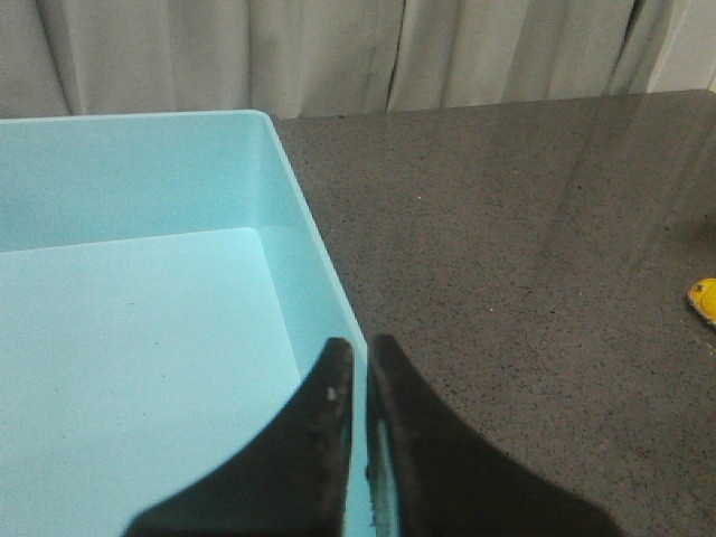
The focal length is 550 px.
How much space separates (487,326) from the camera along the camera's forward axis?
0.40 meters

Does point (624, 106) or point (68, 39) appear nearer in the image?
point (68, 39)

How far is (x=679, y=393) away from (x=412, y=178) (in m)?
0.30

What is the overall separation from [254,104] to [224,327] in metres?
0.34

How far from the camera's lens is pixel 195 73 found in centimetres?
57.4

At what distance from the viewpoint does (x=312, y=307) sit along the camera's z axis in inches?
11.73

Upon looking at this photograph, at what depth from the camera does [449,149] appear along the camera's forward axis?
620mm

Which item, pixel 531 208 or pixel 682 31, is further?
pixel 682 31

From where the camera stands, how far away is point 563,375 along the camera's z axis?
0.37m

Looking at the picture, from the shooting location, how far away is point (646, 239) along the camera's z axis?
51.2cm

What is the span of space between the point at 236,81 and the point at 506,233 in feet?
1.08

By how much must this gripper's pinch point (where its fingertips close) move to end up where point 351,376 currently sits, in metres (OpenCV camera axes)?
(-0.001, -0.011, -0.024)

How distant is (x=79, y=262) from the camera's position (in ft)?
1.32

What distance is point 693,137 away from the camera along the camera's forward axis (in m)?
0.71

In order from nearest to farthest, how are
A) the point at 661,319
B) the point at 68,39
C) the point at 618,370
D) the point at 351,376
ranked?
the point at 351,376
the point at 618,370
the point at 661,319
the point at 68,39

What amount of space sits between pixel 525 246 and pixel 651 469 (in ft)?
0.69

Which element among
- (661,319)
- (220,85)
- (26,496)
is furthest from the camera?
(220,85)

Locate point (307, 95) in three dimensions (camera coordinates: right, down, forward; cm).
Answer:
(-5.8, -17.0, 62.6)

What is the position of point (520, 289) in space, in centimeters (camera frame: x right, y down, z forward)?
(12.8, 3.4, 43.7)

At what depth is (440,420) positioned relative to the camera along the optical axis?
81 mm

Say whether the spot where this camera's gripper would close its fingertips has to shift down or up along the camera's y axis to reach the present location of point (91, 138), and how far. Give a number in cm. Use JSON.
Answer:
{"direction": "up", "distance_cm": 10.5}

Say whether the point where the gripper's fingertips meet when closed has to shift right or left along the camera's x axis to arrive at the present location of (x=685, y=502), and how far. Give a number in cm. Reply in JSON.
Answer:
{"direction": "right", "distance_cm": 18.0}

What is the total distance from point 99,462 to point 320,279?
0.15 meters

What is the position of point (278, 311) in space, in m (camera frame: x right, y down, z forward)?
(-0.056, 0.045, 0.382)

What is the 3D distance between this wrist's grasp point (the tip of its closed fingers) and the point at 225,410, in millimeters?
226

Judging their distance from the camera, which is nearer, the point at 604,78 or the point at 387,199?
the point at 387,199
